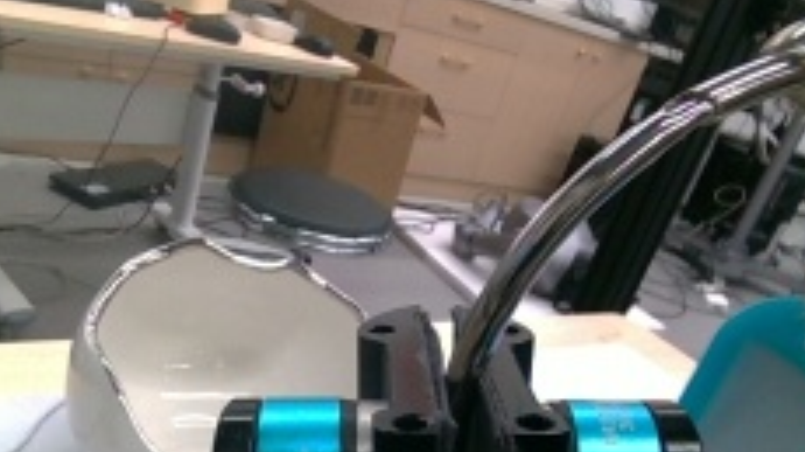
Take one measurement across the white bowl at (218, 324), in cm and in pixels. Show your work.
True size ≈ 12.5 cm
Opposite edges: (81, 440), (314, 278)
Apparent size = √((314 − 81)² + (440 − 278)²) = 284 px
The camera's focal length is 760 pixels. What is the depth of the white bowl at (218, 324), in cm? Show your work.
Distance from the camera = focal length × true size ÷ apparent size = 760 × 12.5 ÷ 284 = 33.5 cm
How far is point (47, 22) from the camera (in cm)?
122.7
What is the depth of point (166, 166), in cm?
242.4
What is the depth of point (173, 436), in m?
0.361
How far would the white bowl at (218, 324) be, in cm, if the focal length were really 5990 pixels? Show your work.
Distance from the camera = focal length × true size ÷ apparent size = 5990 × 12.5 ÷ 284 = 263.6 cm
